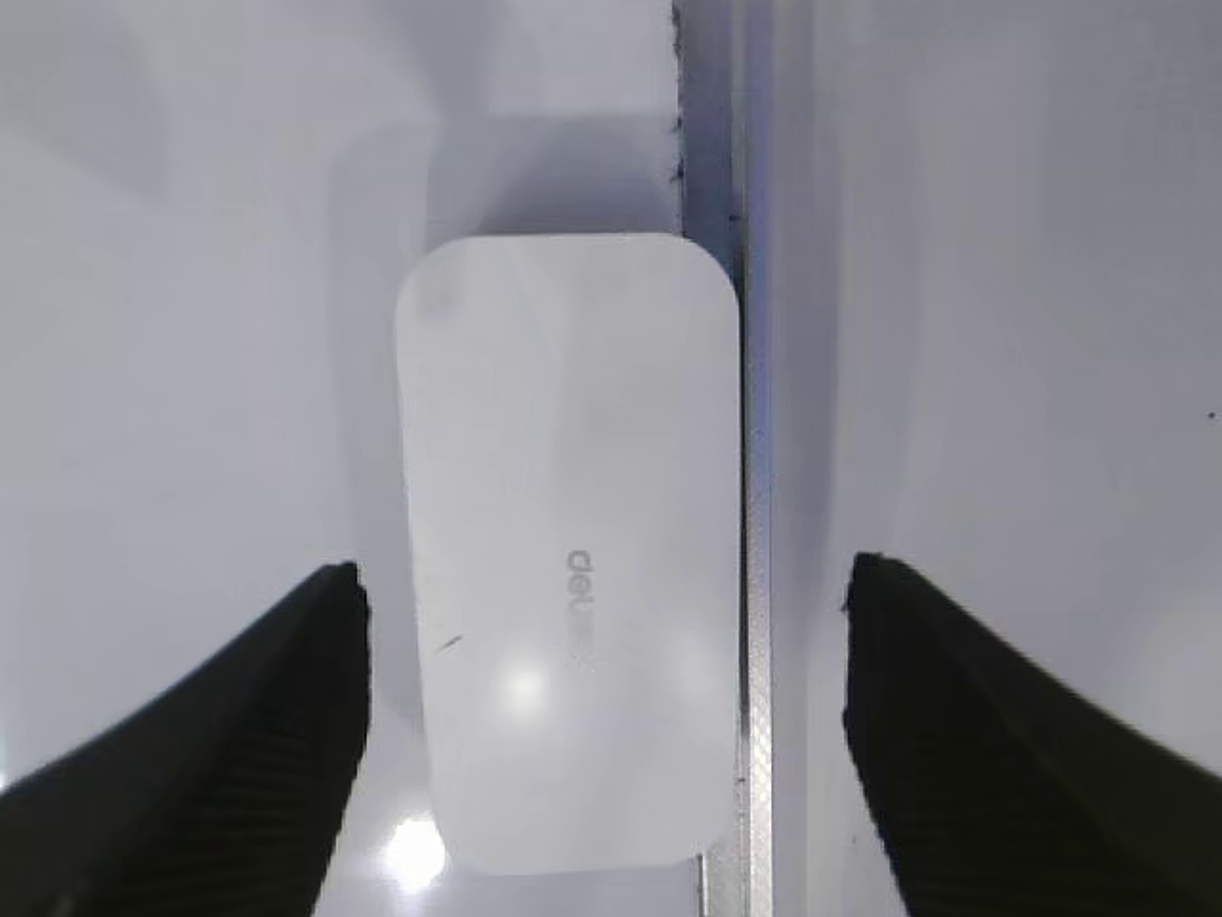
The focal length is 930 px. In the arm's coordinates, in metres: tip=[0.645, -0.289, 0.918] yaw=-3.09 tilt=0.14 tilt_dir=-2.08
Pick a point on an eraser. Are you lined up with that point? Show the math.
Eraser: pixel (569, 551)
Spot straight below the gripper: (579, 476)
Gap right in the picture ≈ -0.002 m
Gap up in the picture ≈ -0.015 m
Picture right, in the arm's axes = (cos(yaw), sin(yaw)) = (cos(-3.09), sin(-3.09)) = (-0.999, -0.052)
Picture up, in the arm's axes = (-sin(yaw), cos(yaw)) = (0.052, -0.999)
Move = gap right × picture right + gap up × picture up = -0.002 × (-0.999, -0.052) + (-0.015) × (0.052, -0.999) = (0.001, 0.015) m
Goal = tip + move = (0.645, -0.289) + (0.001, 0.015) = (0.646, -0.274) m
Distance to move = √(0.001² + 0.015²) = 0.015 m
Lined up (within 0.02 m)? 0.015 < 0.02, so yes
